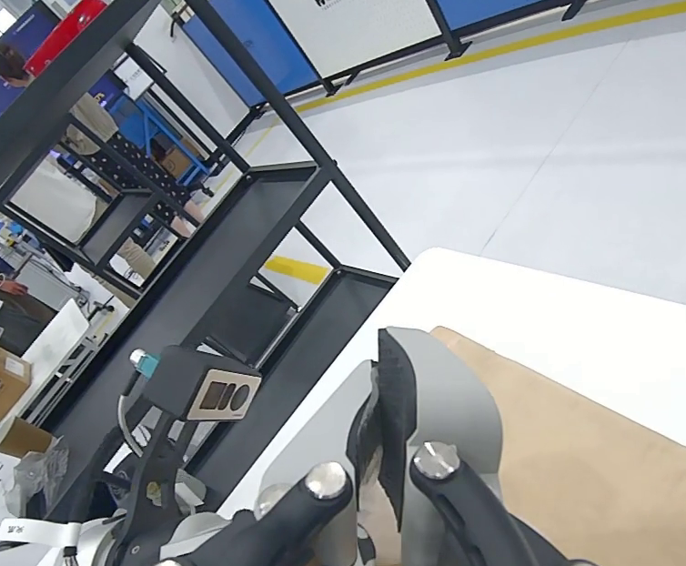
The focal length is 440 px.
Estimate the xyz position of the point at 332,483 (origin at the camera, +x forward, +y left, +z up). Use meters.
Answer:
(0.076, 0.002, -0.036)

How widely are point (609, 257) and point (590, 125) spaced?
59.8cm

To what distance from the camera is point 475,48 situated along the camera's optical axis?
7.517 feet

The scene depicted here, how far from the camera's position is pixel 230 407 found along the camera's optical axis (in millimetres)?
272

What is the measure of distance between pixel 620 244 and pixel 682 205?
0.605 feet

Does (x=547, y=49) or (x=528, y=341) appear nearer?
(x=528, y=341)

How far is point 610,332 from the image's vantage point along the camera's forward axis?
417 millimetres

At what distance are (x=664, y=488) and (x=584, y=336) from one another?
0.273 meters

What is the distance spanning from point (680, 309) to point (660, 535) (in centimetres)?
28.7

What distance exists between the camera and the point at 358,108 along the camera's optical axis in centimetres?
269.9

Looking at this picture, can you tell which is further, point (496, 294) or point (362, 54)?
point (362, 54)

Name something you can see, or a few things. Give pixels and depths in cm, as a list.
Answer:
- black metal rack (263, 222): 78.9 cm
- white table (645, 341): 38.6 cm

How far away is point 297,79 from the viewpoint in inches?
126.30

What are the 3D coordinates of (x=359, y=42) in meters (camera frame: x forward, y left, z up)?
(2.672, -0.092, 1.371)

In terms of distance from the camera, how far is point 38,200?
1646 mm

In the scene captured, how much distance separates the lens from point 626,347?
0.395 meters

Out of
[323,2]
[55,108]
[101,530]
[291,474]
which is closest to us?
[291,474]

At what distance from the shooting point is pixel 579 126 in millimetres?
1460
